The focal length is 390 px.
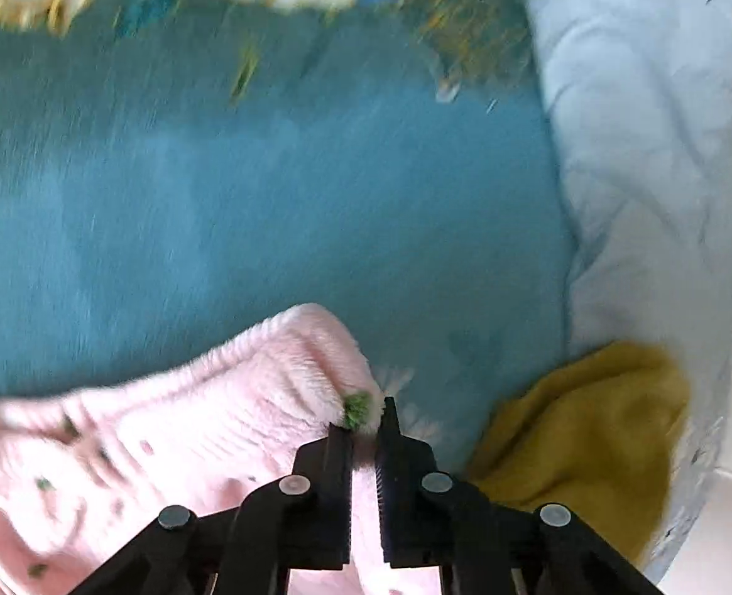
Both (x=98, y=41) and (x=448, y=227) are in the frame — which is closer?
(x=98, y=41)

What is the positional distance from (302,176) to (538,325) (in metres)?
0.224

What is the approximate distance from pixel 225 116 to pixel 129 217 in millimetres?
75

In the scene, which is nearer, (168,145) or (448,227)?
(168,145)

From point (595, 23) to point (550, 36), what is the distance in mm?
48

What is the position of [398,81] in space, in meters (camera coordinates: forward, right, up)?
(0.231, 0.022, 0.143)

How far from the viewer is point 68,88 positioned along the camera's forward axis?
14.3cm

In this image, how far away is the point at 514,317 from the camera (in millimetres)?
294

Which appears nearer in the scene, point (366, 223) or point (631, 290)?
point (366, 223)

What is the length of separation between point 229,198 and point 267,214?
0.023 metres

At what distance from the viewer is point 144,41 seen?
159mm

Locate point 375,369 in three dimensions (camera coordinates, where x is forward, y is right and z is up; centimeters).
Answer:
(24.3, 0.6, -4.5)

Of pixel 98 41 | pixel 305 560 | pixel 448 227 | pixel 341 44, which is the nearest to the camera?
pixel 305 560

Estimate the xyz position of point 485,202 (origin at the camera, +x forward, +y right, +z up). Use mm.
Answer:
(270, 87, 69)

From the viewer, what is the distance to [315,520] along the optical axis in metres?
0.069

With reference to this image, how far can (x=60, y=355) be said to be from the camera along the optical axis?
0.514 feet

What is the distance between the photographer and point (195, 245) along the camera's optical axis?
0.189 meters

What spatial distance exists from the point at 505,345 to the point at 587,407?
0.085m

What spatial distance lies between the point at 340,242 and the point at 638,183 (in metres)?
0.261

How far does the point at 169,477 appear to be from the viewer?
137 mm

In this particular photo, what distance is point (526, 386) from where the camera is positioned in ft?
1.014

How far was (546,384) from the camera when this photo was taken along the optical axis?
0.955 ft

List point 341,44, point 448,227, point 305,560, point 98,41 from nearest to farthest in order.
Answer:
1. point 305,560
2. point 98,41
3. point 341,44
4. point 448,227
